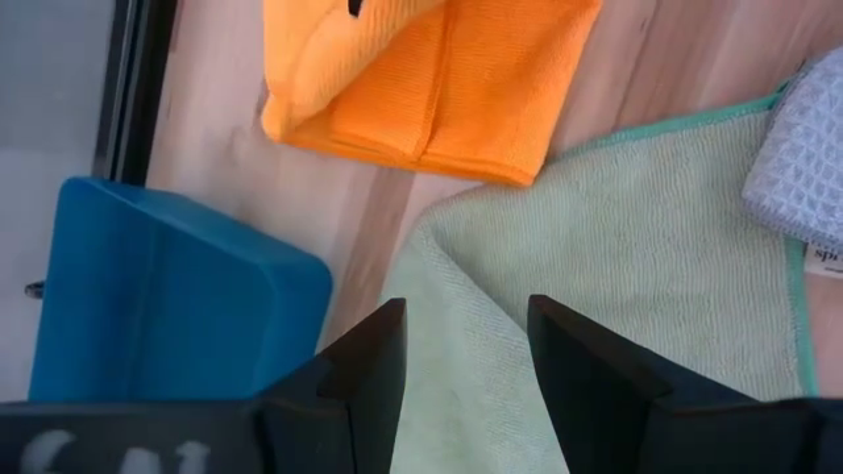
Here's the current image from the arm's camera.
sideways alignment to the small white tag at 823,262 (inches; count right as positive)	6.6
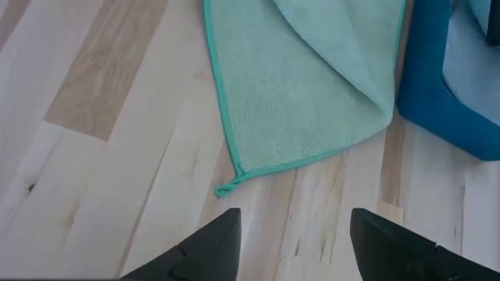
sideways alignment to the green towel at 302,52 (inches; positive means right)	0.9
